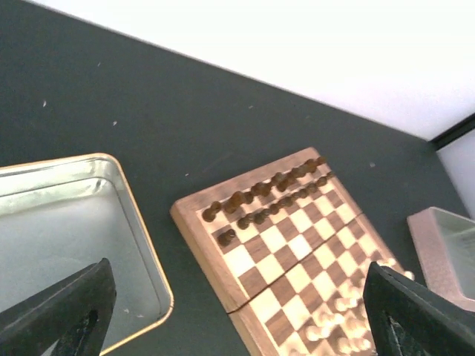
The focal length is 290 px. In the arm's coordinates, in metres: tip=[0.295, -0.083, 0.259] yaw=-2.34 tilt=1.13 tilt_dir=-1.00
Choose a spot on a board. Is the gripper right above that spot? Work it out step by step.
Board: pixel (269, 252)
Spot straight below the gripper: (128, 348)
Gap right in the picture: about 0.147 m
Gap up in the picture: about 0.114 m
Picture right, in the arm's axes = (cos(yaw), sin(yaw)) = (cos(-2.34), sin(-2.34)) = (-0.696, -0.718)
Picture up, in the arm's axes = (-sin(yaw), cos(yaw)) = (0.718, -0.696)
Move = gap right * picture right + gap up * picture up = 0.147 * (-0.696, -0.718) + 0.114 * (0.718, -0.696) = (-0.020, -0.185) m
Goal = tip + move = (0.295, -0.083) + (-0.020, -0.185) = (0.275, -0.268) m
Distance to move = sqrt((-0.020)^2 + (-0.185)^2) = 0.186 m
Lined up (within 0.02 m)? 0.186 >= 0.02, so no
